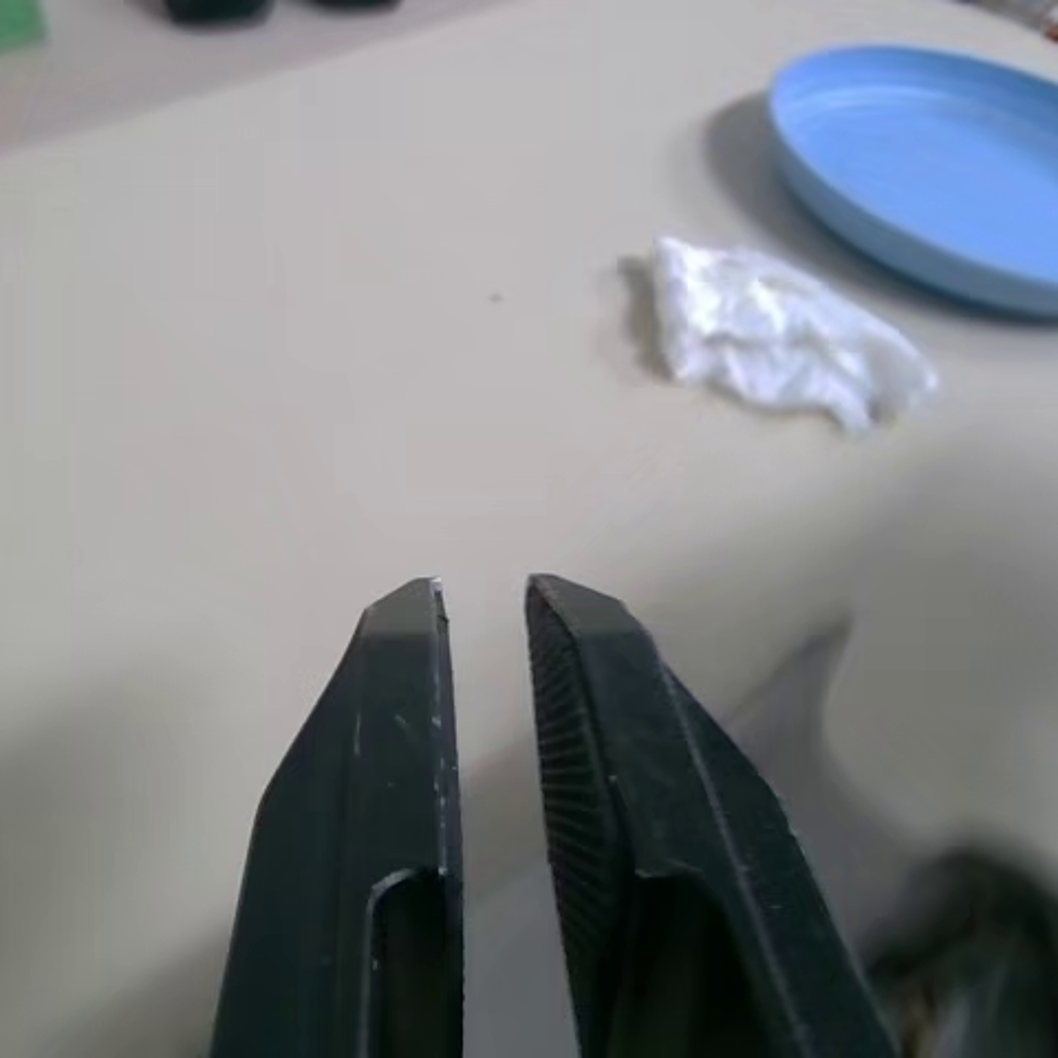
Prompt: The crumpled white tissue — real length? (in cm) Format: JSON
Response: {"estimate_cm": 10.0}

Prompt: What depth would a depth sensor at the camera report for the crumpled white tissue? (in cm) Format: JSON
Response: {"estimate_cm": 29.0}

